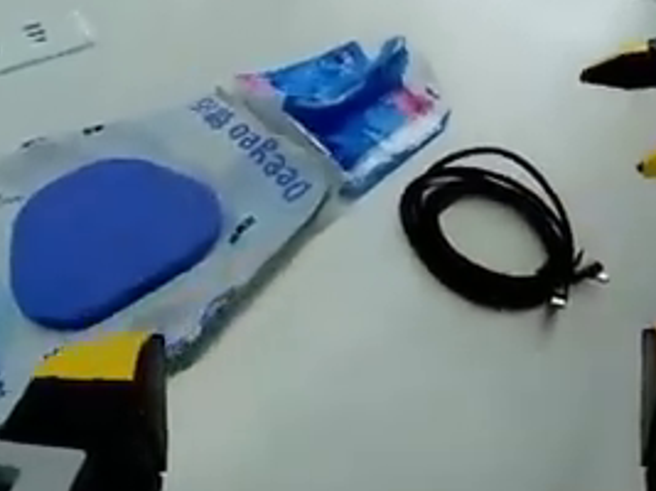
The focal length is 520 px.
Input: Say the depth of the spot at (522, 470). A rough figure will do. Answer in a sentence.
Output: Measured from the camera, the spot at (522, 470) is 0.21 meters away.
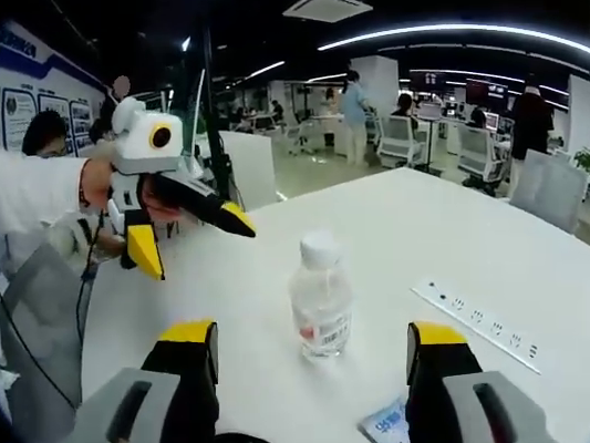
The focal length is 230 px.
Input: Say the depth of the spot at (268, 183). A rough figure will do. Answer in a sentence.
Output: Measured from the camera, the spot at (268, 183) is 2.11 meters away.
